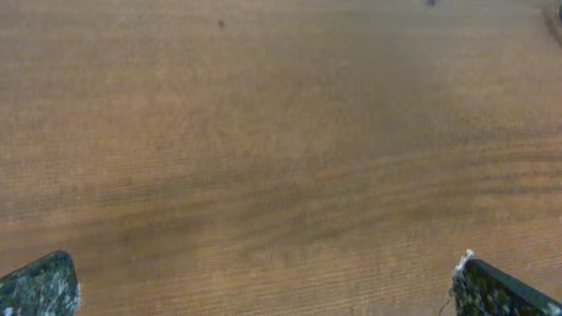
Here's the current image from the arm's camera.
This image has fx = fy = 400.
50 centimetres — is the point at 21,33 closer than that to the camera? yep
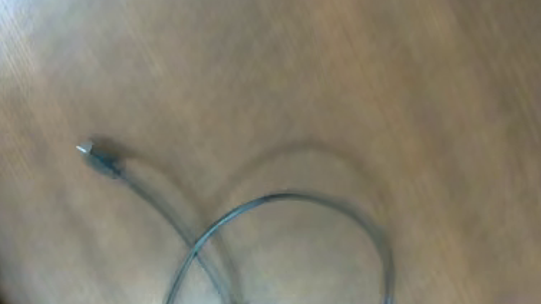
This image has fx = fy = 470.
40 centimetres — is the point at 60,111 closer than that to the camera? yep
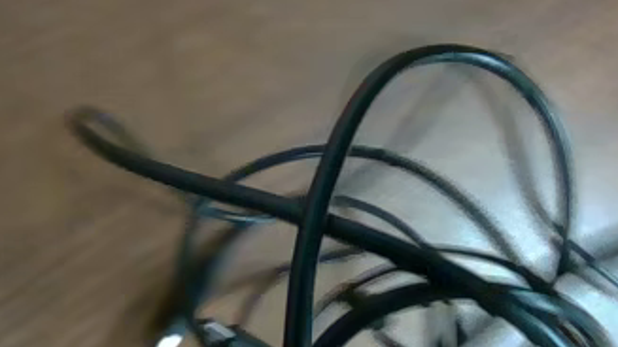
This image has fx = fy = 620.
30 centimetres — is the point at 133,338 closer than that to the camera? yep
